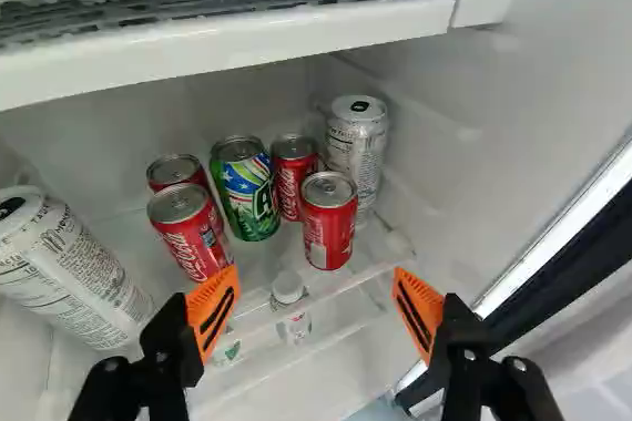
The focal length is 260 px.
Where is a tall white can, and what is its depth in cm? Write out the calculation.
Location: (357, 153)
Endpoints: (325, 150), (383, 157)
Size in pixels = sqrt((383 - 325)^2 + (157 - 150)^2) = 58 px
True size: about 6.0 cm
Distance = focal length * true size / size in pixels = 260 * 6.0 / 58 = 26.9 cm
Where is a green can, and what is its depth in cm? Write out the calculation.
Location: (244, 193)
Endpoints: (234, 137), (253, 240)
Size in pixels = sqrt((253 - 234)^2 + (240 - 137)^2) = 105 px
True size: about 12.0 cm
Distance = focal length * true size / size in pixels = 260 * 12.0 / 105 = 29.7 cm
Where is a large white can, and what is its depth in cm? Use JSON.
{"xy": [54, 271], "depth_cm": 17.2}
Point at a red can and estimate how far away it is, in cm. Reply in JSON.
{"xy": [329, 226], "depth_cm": 25.5}
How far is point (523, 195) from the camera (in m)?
0.189
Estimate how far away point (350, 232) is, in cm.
27.7
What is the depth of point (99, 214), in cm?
38.9
